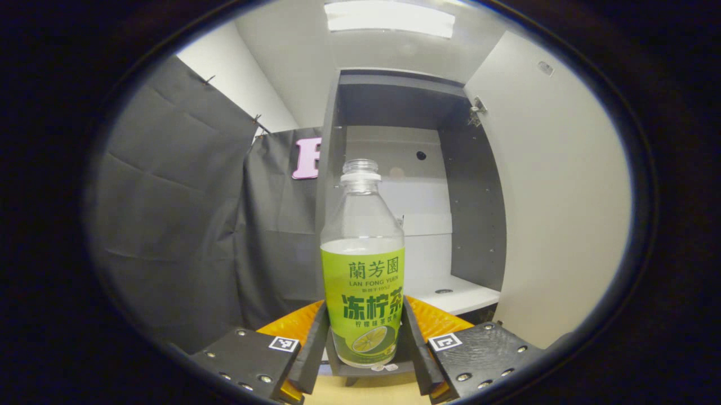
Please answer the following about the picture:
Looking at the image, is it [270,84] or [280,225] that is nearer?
[280,225]

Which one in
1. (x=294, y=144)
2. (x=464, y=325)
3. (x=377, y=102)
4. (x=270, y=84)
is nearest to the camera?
(x=464, y=325)

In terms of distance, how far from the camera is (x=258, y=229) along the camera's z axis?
0.833m

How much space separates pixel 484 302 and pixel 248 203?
110.2cm

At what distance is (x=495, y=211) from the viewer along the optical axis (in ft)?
1.023

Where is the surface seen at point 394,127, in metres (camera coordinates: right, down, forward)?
(0.135, -0.338, 0.626)

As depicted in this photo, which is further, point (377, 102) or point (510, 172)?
point (377, 102)

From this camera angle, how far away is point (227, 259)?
0.703m

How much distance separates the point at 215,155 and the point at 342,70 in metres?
0.822

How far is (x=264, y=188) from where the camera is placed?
3.042 feet

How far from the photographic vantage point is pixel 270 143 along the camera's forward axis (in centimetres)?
106.7

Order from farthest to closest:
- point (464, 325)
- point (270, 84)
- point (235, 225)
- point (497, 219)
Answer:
point (270, 84) → point (235, 225) → point (497, 219) → point (464, 325)

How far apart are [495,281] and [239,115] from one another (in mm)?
1526

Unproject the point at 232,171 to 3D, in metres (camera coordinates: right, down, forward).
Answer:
(-0.738, -0.222, 0.849)

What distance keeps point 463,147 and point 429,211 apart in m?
0.254

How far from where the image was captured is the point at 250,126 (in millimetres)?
999

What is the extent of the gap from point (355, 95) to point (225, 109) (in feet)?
2.977

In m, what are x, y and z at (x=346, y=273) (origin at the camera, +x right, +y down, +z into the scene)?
(-0.007, 0.045, 0.097)

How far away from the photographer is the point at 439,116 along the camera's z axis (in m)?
0.492

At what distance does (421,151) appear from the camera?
60.3cm

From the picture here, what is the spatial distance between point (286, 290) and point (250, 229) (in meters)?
0.406

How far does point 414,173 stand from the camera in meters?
0.580

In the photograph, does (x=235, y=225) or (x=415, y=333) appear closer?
(x=415, y=333)
